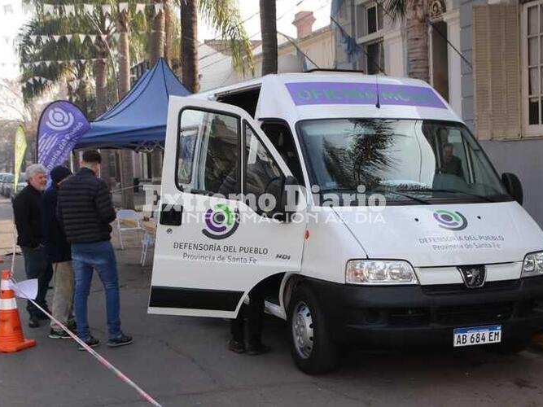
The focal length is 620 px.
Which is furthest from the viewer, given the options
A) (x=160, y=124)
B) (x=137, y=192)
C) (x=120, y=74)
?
(x=137, y=192)

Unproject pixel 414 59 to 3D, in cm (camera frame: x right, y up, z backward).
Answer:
(200, 201, -872)

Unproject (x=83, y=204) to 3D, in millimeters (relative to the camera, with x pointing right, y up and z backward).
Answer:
(-1763, -11, -5815)

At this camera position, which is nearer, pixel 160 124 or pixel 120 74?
pixel 160 124

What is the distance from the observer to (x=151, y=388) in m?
4.97

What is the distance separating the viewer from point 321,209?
16.2 ft

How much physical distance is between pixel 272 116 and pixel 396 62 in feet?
30.1

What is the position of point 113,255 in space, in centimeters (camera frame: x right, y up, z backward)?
(-156, -51, -615)

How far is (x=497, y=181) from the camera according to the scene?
5677 millimetres

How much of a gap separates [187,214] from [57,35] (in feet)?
63.1

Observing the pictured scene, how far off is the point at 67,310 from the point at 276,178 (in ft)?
10.2

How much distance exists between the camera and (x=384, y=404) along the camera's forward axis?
4.57 metres

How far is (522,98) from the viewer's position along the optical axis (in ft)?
35.7

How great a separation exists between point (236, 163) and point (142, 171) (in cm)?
3754

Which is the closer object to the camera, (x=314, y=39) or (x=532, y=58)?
(x=532, y=58)

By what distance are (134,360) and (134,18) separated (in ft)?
51.4

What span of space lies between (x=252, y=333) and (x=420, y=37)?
5.10 m

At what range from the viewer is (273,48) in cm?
1233

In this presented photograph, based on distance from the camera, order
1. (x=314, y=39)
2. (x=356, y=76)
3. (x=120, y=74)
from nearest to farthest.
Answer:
(x=356, y=76) < (x=120, y=74) < (x=314, y=39)

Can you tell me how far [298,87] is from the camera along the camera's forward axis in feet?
18.4

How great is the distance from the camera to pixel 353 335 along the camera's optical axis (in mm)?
4619

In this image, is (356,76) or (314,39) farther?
(314,39)

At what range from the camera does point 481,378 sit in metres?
5.11
